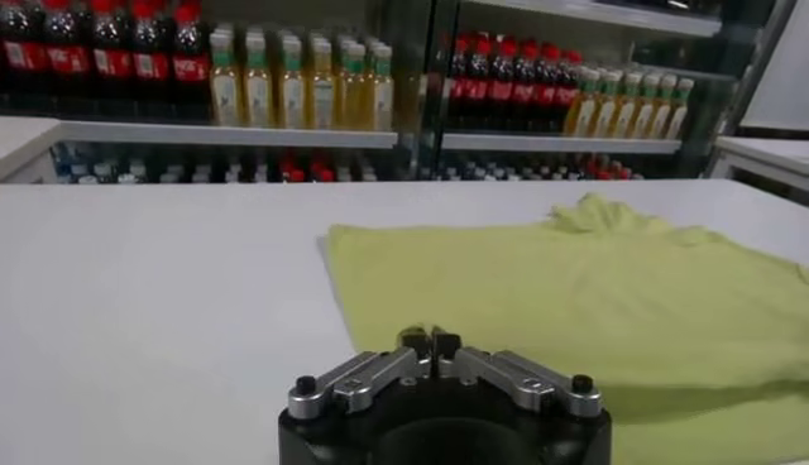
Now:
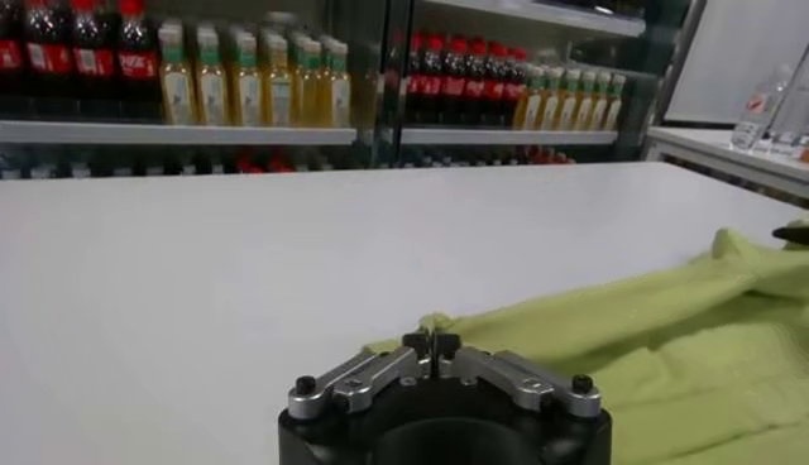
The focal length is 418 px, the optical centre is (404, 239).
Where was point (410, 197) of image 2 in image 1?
[436, 212]
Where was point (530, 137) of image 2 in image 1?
[581, 144]
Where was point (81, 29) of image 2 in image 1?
[140, 35]
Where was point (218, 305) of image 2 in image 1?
[217, 323]
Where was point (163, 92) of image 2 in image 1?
[212, 95]
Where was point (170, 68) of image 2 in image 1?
[219, 72]
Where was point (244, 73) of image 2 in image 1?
[289, 76]
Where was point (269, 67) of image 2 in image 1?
[313, 70]
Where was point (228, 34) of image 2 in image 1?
[275, 38]
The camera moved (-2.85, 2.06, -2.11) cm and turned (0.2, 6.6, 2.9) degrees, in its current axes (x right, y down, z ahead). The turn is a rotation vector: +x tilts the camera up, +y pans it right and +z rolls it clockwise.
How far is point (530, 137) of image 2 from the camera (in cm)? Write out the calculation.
In image 1: (581, 144)
Lens distortion: small
Corrected for the turn = (581, 144) rotated by (-0.2, -6.6, -2.9) degrees = (522, 142)
Shift in x = 522 - 530 = -8 px, too small to triangulate
Depth by eye ~ 133.2 cm
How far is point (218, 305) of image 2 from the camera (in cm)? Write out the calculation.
In image 1: (217, 323)
Lens distortion: small
Corrected for the turn = (217, 323) rotated by (-0.2, -6.6, -2.9) degrees = (161, 341)
Shift in x = 161 - 218 = -57 px
Pixels from centre = 161 - 404 = -243 px
Depth = (focal length * move right - pixels from centre * move ahead) / shift = (418 * (-2.85) - (-243) * (-2.11)) / (-57) = (-1191.3 - 512.73) / (-57) = -1704.03 / (-57) = 29.9 cm
